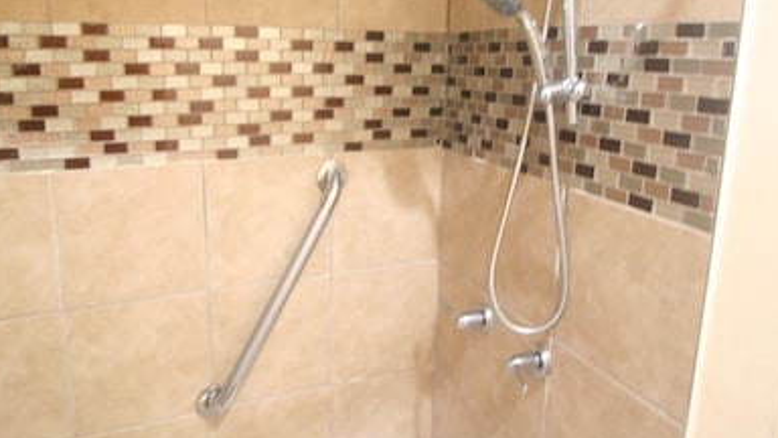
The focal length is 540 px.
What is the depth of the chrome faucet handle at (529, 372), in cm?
99.5
